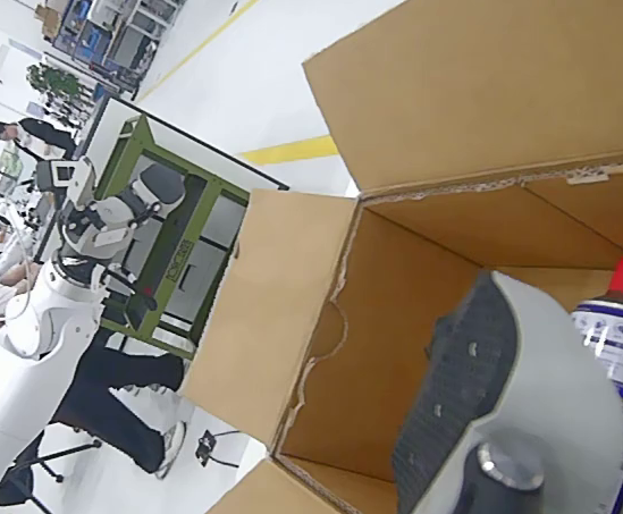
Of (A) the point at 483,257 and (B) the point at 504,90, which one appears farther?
(A) the point at 483,257

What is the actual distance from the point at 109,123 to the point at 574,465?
2138 mm

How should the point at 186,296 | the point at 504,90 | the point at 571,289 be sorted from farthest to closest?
the point at 186,296, the point at 571,289, the point at 504,90

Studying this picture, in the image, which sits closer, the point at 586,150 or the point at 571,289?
the point at 586,150

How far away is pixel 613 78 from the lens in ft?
0.886

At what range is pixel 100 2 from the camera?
572.9 centimetres

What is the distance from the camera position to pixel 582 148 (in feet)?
0.964

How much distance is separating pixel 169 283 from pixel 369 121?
169.6 centimetres

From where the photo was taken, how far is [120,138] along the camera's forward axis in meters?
1.942

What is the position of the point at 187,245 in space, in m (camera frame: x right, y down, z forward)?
(-0.465, -0.044, 1.948)

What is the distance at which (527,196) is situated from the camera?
13.16 inches

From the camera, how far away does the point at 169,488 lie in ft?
7.023

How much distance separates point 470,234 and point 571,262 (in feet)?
0.269

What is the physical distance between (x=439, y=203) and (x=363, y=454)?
20.2cm

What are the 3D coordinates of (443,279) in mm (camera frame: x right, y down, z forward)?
(100, 18, 461)

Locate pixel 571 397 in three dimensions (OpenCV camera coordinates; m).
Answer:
(0.037, 0.021, 0.085)

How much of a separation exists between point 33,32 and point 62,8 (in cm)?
42.4

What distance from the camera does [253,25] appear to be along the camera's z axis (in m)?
3.787

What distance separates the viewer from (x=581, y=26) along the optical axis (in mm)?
266

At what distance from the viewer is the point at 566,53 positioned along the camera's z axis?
27.7cm

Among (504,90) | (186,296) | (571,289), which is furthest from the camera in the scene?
(186,296)

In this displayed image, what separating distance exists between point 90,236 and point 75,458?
3.199 meters
